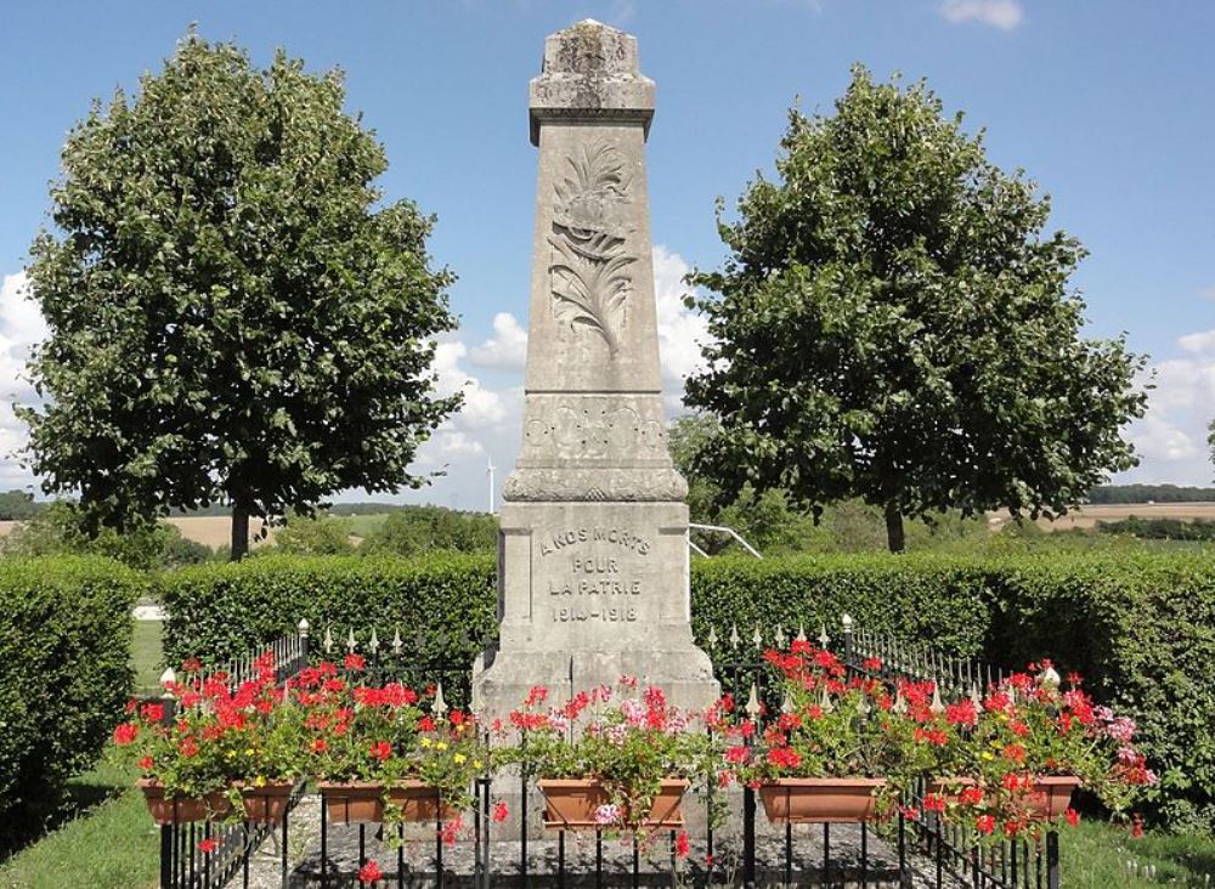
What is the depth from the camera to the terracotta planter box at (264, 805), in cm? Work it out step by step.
Edges: (240, 789), (294, 789)
Real size parallel to the image plane ~ 26.7 cm
Size in pixels = 294 - 240 = 54 px
Focal length ~ 940 px
Distance = focal length * real size / size in pixels = 940 * 26.7 / 54 = 464.8 cm
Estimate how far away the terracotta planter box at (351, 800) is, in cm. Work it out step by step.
Edges: (324, 803), (384, 802)
Real size parallel to the image plane ~ 30.0 cm
Size in pixels = sqrt((384 - 324)**2 + (803 - 802)**2) = 60 px
Distance = focal length * real size / size in pixels = 940 * 30.0 / 60 = 470.0 cm
